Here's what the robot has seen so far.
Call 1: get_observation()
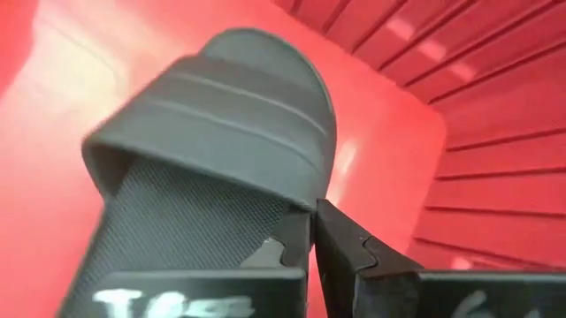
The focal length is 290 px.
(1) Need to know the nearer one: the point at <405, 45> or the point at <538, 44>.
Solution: the point at <538, 44>
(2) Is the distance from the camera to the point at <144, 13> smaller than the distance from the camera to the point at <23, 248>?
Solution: no
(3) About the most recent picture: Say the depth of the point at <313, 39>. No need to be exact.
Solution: 263 millimeters
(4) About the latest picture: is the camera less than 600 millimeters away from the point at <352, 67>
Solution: yes
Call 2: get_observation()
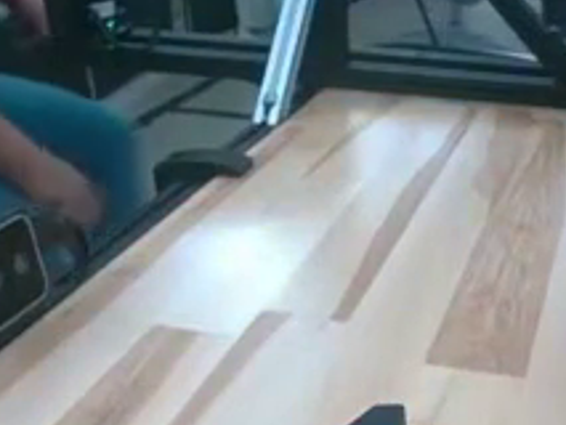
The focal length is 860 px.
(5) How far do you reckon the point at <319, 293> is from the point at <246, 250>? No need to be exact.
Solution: 66 millimeters
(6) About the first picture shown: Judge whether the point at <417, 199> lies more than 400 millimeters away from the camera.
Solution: no
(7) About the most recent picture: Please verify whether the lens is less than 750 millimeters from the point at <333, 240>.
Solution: yes
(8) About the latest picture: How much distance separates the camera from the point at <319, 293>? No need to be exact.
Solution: 439 millimeters
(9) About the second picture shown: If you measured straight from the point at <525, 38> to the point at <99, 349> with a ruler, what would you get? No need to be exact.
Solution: 455 millimeters
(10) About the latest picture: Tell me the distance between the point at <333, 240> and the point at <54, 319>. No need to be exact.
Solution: 152 millimeters
